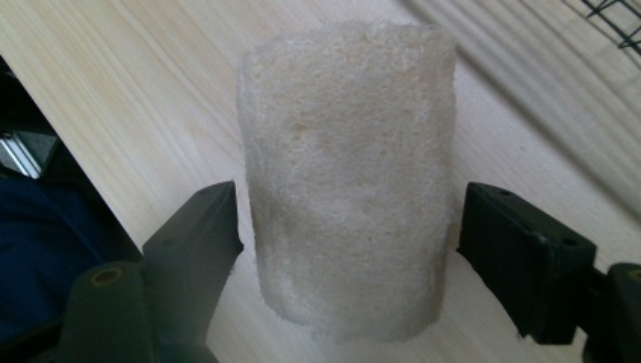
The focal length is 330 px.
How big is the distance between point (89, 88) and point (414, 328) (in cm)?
20.1

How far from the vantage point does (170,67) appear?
0.534ft

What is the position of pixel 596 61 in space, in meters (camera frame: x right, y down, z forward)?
(0.092, -0.040, 0.108)

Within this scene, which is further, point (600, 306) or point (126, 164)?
point (126, 164)

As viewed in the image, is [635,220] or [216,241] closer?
[216,241]

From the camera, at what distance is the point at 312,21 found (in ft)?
0.452

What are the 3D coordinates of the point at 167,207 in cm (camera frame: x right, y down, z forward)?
(-8.0, 1.4, 17.1)

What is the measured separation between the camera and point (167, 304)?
0.063 m

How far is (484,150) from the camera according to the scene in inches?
4.79

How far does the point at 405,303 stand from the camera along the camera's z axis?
77 mm

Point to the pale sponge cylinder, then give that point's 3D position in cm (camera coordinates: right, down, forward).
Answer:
(348, 173), at (0.6, -0.2, 7.0)

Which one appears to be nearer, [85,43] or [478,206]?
[478,206]

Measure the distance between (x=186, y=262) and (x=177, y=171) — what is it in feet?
0.371

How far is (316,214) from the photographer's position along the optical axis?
0.073 m

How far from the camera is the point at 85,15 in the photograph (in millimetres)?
177

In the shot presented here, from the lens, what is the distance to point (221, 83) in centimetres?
15.4

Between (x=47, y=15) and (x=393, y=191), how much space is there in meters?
0.227
